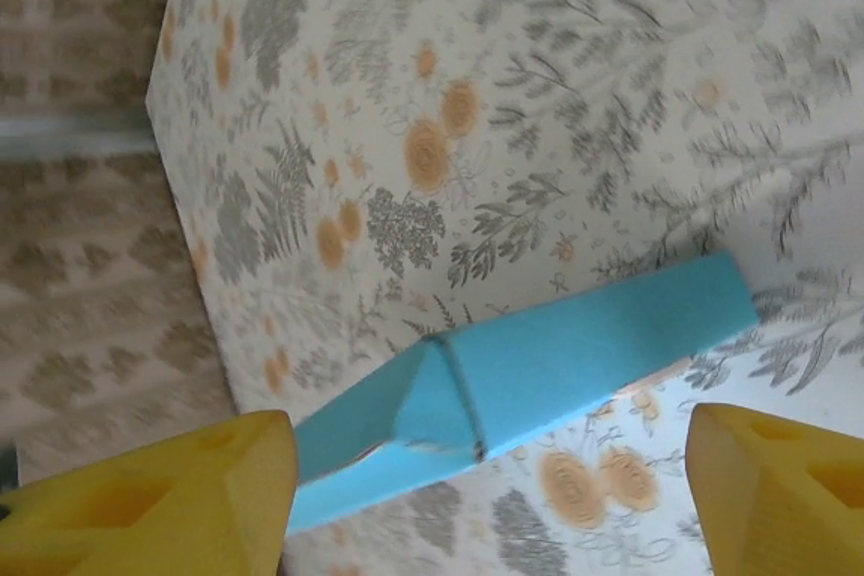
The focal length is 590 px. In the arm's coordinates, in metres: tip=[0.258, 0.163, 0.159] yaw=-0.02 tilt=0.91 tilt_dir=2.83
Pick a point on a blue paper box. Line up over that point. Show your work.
Blue paper box: pixel (469, 394)
Where the gripper would land: (847, 260)
Gap right in the picture ≈ -0.032 m
Gap up in the picture ≈ -0.012 m
Picture right, in the arm's axes = (cos(yaw), sin(yaw)) = (cos(-0.02), sin(-0.02)) = (1.000, -0.020)
Picture up, in the arm's axes = (-sin(yaw), cos(yaw)) = (0.020, 1.000)
Move = gap right * picture right + gap up * picture up = -0.032 * (1.000, -0.020) + (-0.012) * (0.020, 1.000) = (-0.032, -0.011) m
New position = tip + move = (0.258, 0.163) + (-0.032, -0.011) = (0.226, 0.152) m
Distance to move = sqrt((-0.032)^2 + (-0.011)^2) = 0.034 m
Lined up before moving (within 0.02 m)? 0.034 >= 0.02, so no
